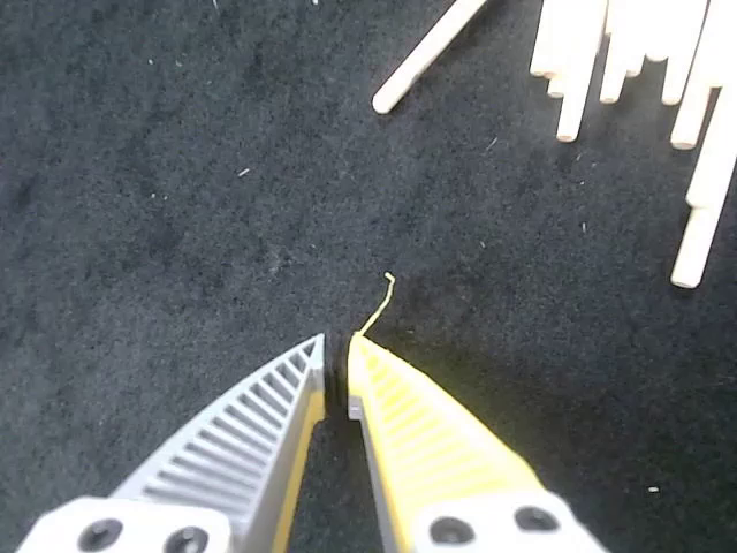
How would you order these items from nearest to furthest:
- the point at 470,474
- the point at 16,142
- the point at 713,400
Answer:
the point at 470,474, the point at 713,400, the point at 16,142

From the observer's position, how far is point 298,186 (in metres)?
0.143

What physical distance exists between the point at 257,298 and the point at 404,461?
6.7 cm

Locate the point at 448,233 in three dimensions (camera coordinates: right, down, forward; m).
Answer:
(0.021, -0.011, 0.137)

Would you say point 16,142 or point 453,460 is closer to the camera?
point 453,460

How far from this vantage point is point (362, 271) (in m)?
0.138

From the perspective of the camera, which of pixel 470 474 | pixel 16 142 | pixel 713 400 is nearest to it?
pixel 470 474

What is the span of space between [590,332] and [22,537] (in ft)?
0.523

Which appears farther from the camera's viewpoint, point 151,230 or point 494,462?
point 151,230

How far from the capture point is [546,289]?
0.436 feet

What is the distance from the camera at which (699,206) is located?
0.419ft

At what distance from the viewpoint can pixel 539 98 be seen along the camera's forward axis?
0.139 metres

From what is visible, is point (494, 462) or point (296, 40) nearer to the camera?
point (494, 462)

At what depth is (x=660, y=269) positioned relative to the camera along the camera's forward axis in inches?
5.15

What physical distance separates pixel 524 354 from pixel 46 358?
0.422 ft

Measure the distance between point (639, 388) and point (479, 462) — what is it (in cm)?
6.3

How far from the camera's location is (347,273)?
0.139 metres

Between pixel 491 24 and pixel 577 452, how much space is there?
11.5 cm

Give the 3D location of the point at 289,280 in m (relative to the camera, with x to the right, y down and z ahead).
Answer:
(-0.021, 0.001, 0.140)

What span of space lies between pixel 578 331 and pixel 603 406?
19mm

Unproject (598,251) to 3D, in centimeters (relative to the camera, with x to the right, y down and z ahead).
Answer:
(5.9, -0.6, 13.3)

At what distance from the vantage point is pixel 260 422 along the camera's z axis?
0.096 meters

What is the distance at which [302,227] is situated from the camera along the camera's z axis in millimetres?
141
